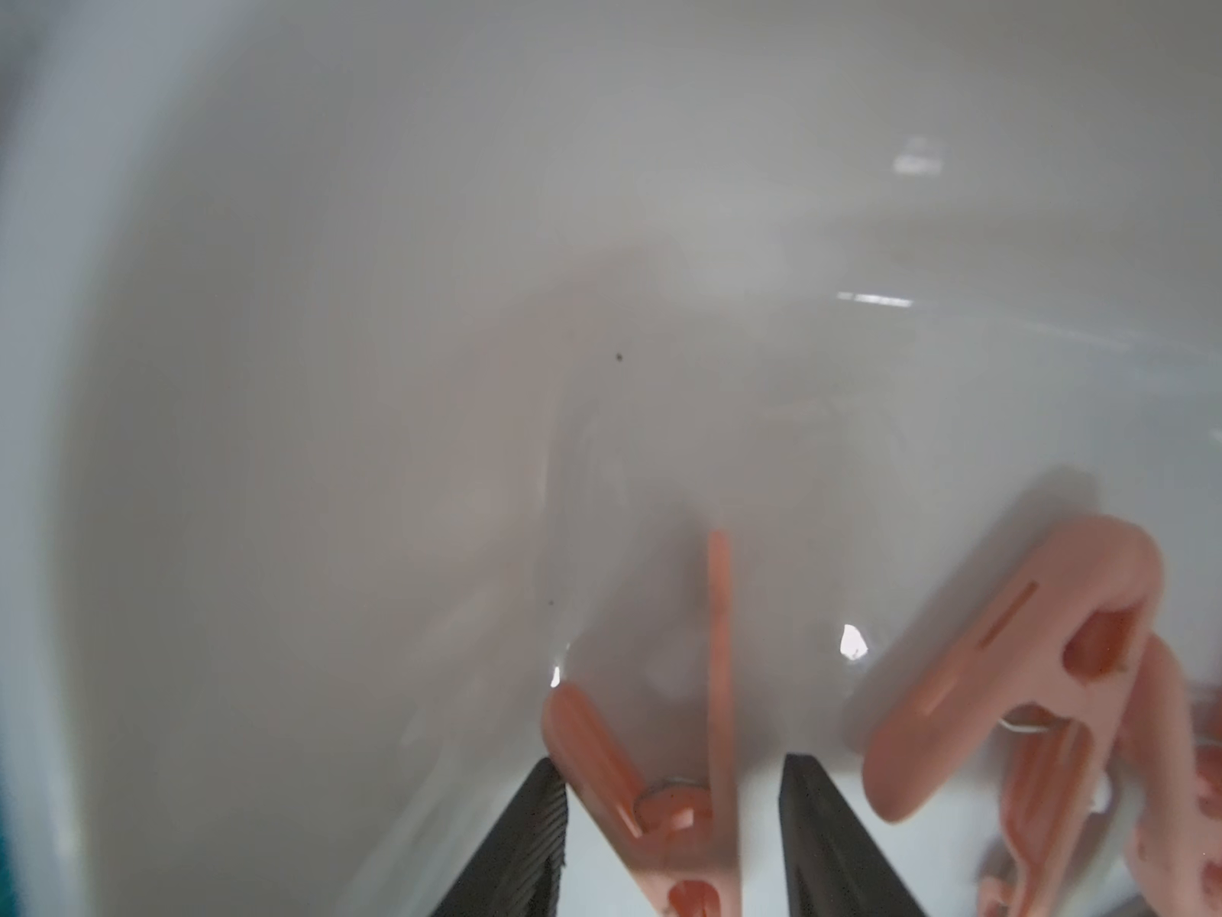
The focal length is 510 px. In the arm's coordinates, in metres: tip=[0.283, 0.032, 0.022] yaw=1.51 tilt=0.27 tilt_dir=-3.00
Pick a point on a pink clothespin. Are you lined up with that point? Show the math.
Pink clothespin: at (677, 801)
Spot straight below the gripper: (675, 779)
Offset right in the image ≈ 0.000 m
Offset up in the image ≈ -0.002 m
Image right, in the arm's axes = (cos(yaw), sin(yaw)) = (cos(1.51), sin(1.51)) = (0.061, 0.998)
Image up, in the arm's axes = (-sin(yaw), cos(yaw)) = (-0.998, 0.061)
Move = offset right · image right + offset up · image up = 0.000 · (0.061, 0.998) + (-0.002) · (-0.998, 0.061) = (0.002, 0.000) m
Goal = tip + move = (0.283, 0.032) + (0.002, 0.000) = (0.285, 0.032) m
Distance to move = √(0.002² + 0.000²) = 0.002 m
Lined up (within 0.02 m)? 0.002 < 0.02, so yes
